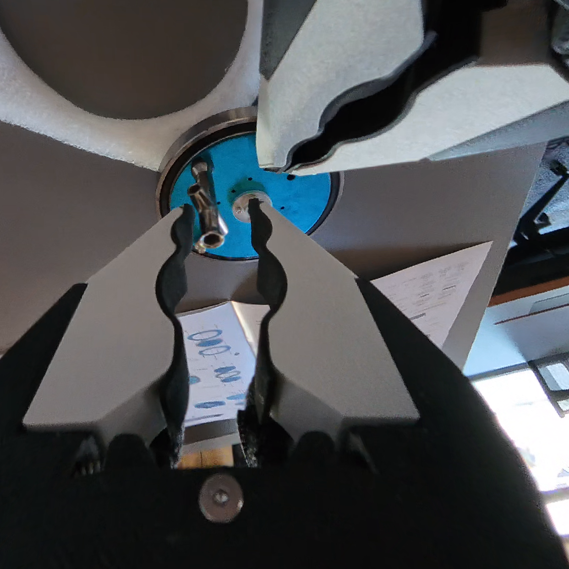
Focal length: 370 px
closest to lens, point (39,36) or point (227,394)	point (39,36)
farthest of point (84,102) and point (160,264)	point (84,102)
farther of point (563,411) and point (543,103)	point (563,411)
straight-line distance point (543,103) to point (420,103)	2.6 centimeters
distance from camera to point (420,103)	9.6 centimeters
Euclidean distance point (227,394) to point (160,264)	39.2 centimeters
